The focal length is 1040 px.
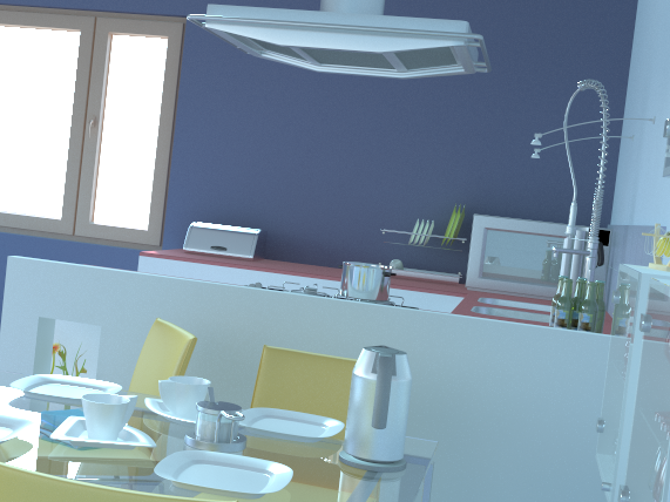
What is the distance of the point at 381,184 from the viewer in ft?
17.3

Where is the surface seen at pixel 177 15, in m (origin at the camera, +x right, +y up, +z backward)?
(-0.84, 1.25, -5.47)

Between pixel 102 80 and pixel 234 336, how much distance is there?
9.40 ft

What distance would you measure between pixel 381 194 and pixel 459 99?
61 centimetres

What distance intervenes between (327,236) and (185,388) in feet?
10.4

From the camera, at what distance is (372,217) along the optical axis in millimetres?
5283

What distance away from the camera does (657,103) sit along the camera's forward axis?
3583mm

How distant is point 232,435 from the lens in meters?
2.00

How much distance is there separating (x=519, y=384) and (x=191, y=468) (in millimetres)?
1407

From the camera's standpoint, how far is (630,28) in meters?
5.03

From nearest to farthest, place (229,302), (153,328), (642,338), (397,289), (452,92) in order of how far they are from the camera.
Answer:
(642,338) < (153,328) < (229,302) < (397,289) < (452,92)

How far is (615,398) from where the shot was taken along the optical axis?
2133mm

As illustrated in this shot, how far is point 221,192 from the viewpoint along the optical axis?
5.43m

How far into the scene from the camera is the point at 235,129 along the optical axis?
5403 mm

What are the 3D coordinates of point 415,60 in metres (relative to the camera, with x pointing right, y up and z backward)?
(0.26, 0.62, -3.42)

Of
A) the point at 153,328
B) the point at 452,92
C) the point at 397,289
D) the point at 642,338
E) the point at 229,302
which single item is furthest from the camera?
the point at 452,92

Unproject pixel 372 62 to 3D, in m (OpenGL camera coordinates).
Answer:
(0.12, 0.63, -3.49)

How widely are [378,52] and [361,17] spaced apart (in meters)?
0.12

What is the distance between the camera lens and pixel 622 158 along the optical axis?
4821 mm

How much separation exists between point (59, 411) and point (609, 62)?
12.1 feet

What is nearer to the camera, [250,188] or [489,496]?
[489,496]

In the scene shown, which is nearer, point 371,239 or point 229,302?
point 229,302

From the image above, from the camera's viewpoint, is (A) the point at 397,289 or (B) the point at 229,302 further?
(A) the point at 397,289
